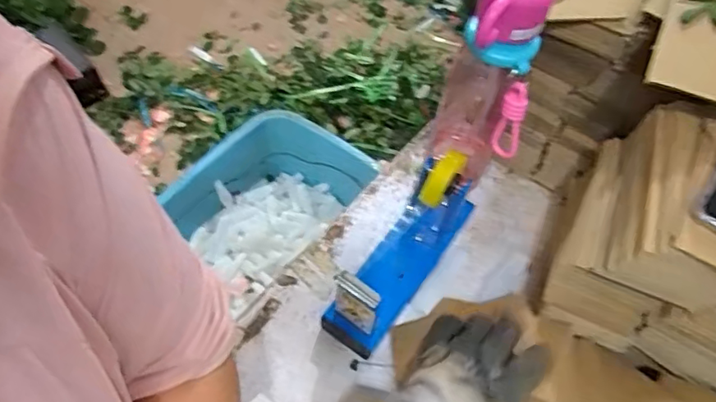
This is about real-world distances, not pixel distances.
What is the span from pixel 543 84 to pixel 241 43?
1670 mm

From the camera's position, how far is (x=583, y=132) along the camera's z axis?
1.917ft

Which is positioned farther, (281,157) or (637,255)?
(281,157)

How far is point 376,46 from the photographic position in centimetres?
209.7

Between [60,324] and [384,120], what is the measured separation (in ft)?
4.838

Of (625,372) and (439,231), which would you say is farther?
(439,231)

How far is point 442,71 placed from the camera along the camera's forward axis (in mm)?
1994

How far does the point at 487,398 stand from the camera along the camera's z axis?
0.409 metres

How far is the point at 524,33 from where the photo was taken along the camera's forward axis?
43.7 cm

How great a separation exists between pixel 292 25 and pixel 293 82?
0.355m

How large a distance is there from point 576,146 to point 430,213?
175 millimetres

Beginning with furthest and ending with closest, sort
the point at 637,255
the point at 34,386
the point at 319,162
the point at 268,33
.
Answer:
the point at 268,33, the point at 319,162, the point at 637,255, the point at 34,386

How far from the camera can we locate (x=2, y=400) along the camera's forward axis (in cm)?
19.6

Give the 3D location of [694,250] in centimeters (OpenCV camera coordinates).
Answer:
(22.8, 3.4, 37.3)

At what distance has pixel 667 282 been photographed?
1.325 ft

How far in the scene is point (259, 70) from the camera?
6.252ft

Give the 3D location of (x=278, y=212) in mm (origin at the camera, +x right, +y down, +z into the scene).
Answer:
(-191, 29, 1328)

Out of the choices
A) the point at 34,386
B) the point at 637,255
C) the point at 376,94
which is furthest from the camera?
the point at 376,94

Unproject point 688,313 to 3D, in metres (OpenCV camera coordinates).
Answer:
(0.256, 0.087, 0.426)

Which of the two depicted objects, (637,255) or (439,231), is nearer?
(637,255)

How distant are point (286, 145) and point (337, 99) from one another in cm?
51.8

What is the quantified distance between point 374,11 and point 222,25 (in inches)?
23.58

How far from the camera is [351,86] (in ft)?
6.126
